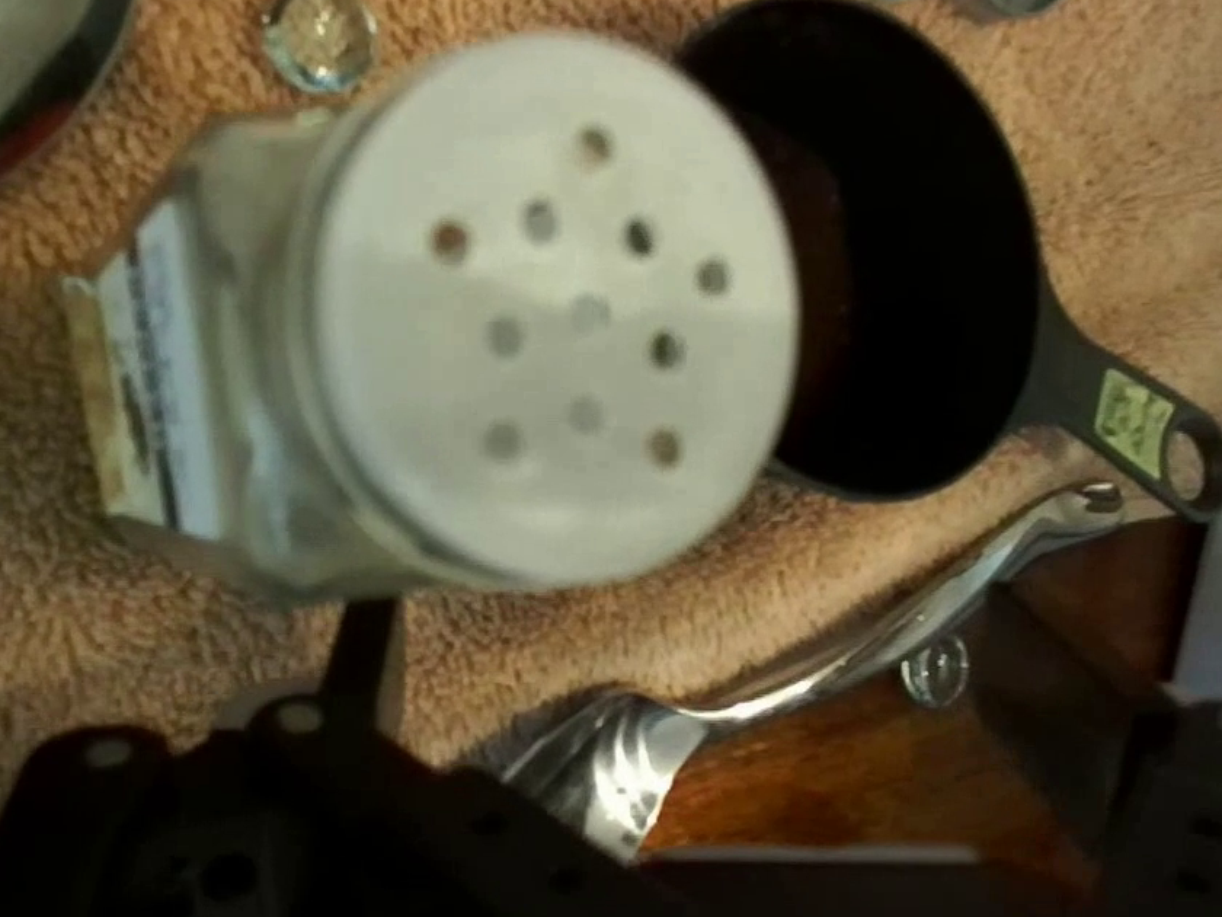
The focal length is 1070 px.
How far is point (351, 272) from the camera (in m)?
0.069
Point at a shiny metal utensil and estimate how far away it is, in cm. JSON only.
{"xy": [784, 680], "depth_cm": 22.4}
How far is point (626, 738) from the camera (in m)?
0.199
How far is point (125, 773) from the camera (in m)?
0.104
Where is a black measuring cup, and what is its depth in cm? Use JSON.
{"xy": [914, 262], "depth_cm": 21.4}
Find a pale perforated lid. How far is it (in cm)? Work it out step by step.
Location: (556, 315)
Edge pixels: (527, 35), (582, 581)
Span in pixels = sqrt((582 - 527)**2 + (581 - 35)**2) = 549 px
Real span ~ 3.9 cm
Depth = focal length * real span / span in pixels = 1070 * 3.9 / 549 = 7.6 cm
